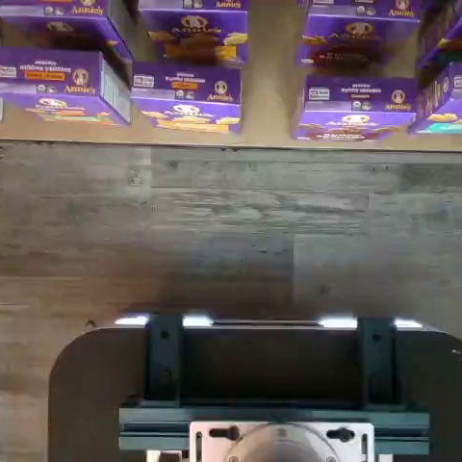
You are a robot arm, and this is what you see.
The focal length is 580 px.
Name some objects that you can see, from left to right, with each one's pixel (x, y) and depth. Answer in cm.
- purple snack box: [175, 96], 73.5 cm
- purple snack box: [193, 31], 80.2 cm
- purple snack box: [329, 108], 72.9 cm
- purple snack box: [335, 32], 77.8 cm

